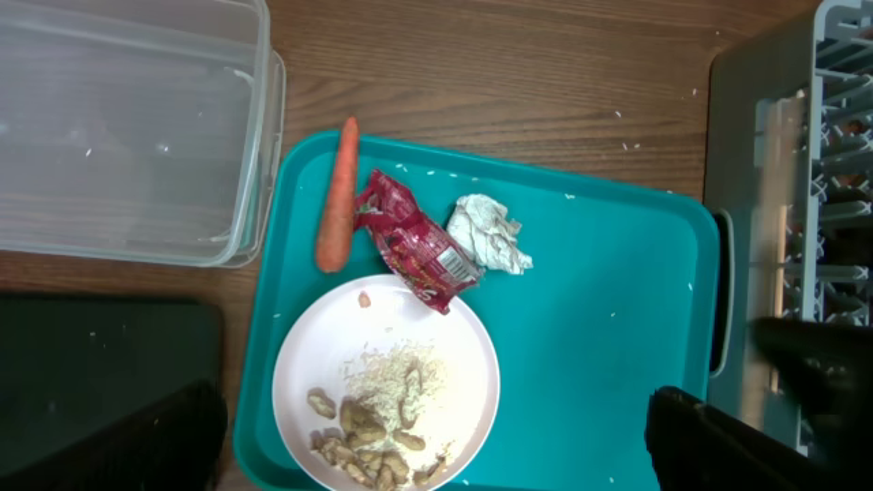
What is the real-world size of the red wrapper at its longest? Answer: about 117 mm
Need to know how long the white tissue is before moving on. Answer: about 80 mm
Does the white tissue measure wider than 90 mm across? Reply YES or NO. Answer: NO
